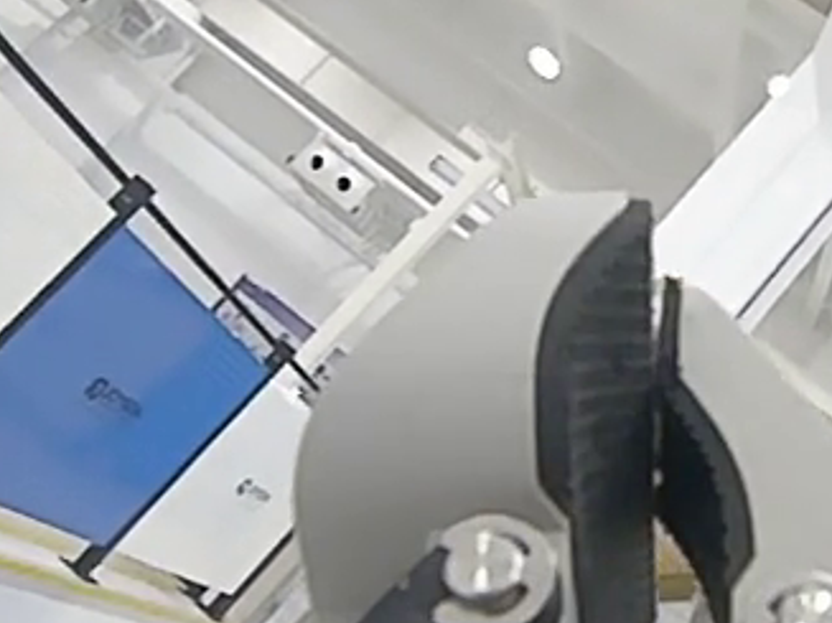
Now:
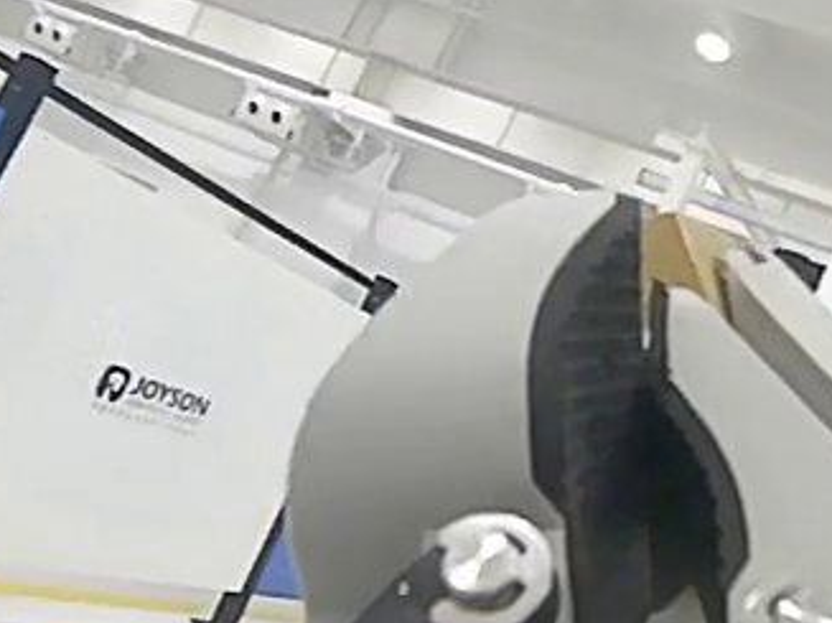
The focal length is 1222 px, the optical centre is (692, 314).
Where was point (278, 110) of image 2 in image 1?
out of view
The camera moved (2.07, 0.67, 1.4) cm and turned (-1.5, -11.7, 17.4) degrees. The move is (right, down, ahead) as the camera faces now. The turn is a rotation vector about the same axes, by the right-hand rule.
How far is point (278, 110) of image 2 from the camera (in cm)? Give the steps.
Same point in image 1: out of view, so can't triangulate
Estimated depth: about 767.1 cm
